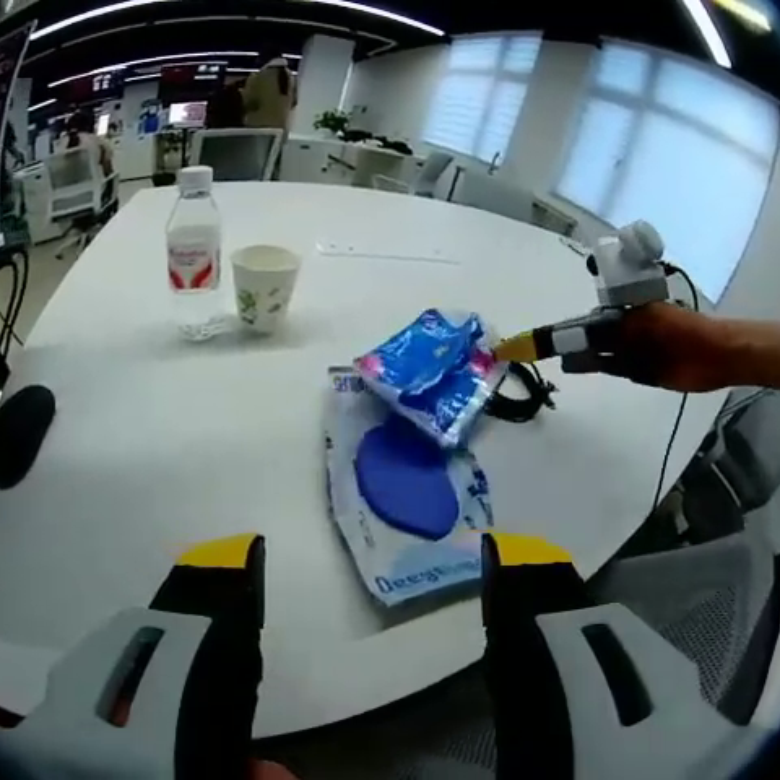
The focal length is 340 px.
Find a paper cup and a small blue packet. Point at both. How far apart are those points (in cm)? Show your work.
Paper cup: pixel (260, 280), depth ≈ 30.0 cm
Small blue packet: pixel (437, 372), depth ≈ 28.1 cm
Difference across the image ≈ 18.2 cm
Depth difference = 30.0 - 28.1 = 1.9 cm
Distance = √(difference across the image² + depth difference²) = √(18.2² + 1.9²) = 18.3 cm
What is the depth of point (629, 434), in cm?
37.7
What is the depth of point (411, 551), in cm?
21.0
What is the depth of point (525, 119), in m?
2.298
